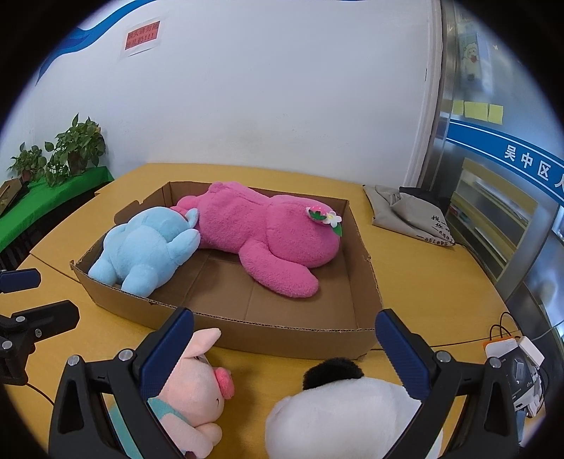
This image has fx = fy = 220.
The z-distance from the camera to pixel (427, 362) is 6.0 centimeters.
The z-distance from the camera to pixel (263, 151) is 87.5 centimeters.
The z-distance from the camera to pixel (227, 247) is 36.8 centimeters.
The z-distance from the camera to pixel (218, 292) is 33.1 centimeters.
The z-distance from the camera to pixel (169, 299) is 30.0 centimeters.
